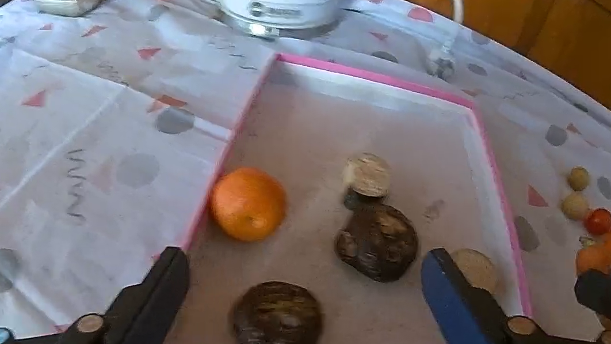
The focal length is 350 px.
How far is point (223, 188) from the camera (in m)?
0.179
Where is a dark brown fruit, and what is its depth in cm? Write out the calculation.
Location: (379, 242)
Edges: (359, 270), (400, 212)
Size in pixels = sqrt((400 - 359)^2 + (270 - 212)^2) = 71 px
Physical size: about 4.0 cm
Depth = focal length * physical size / size in pixels = 350 * 4.0 / 71 = 19.7 cm
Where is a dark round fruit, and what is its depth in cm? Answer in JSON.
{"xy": [277, 320], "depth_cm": 14.4}
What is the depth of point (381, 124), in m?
0.292
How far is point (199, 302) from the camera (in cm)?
16.5
